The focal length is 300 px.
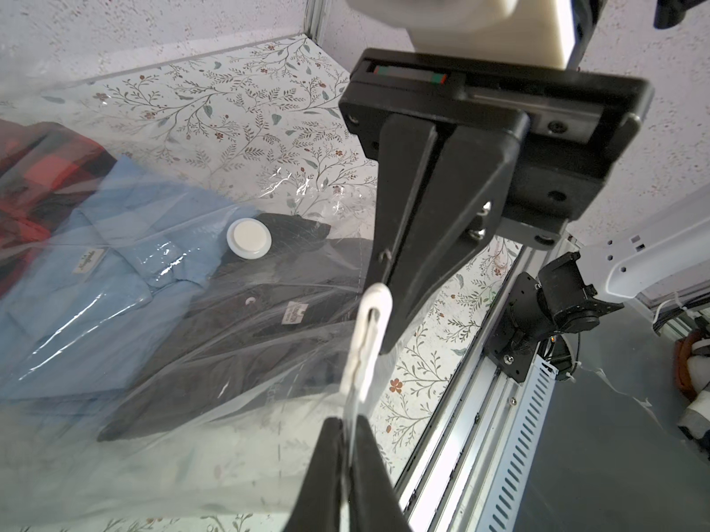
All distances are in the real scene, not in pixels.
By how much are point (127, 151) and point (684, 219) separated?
67.7 centimetres

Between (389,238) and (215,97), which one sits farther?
(215,97)

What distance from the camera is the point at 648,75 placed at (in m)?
0.501

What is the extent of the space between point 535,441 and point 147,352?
0.493 meters

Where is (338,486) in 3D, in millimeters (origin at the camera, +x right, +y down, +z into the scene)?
(-4, 44, 64)

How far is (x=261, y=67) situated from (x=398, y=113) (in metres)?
0.625

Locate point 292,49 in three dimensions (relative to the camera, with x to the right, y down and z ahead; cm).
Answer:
(-14.2, -45.9, 66.7)

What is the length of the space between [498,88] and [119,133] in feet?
1.735

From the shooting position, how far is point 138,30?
1.626 ft

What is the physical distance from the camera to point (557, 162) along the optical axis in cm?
10.2

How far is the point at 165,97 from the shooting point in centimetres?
49.0

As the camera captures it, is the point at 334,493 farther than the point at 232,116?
No

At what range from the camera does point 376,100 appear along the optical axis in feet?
0.384

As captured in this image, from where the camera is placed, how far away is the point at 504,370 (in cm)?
43.6

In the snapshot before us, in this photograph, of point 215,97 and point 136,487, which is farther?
point 215,97

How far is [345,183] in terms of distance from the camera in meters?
0.522

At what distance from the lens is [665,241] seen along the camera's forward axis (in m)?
0.312
